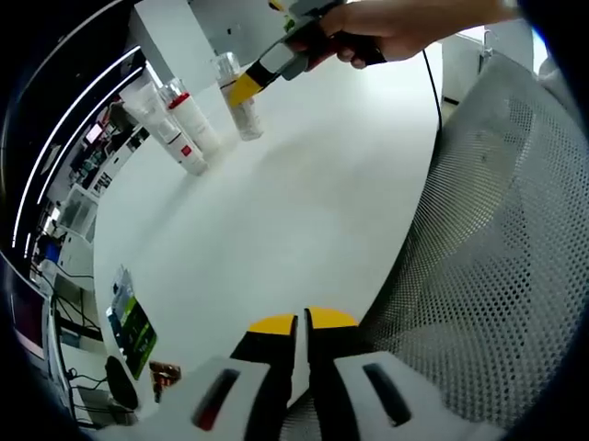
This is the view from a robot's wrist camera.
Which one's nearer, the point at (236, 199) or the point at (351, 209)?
point at (351, 209)
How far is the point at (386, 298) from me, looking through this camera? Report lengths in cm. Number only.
13.5
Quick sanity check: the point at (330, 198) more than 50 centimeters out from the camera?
No
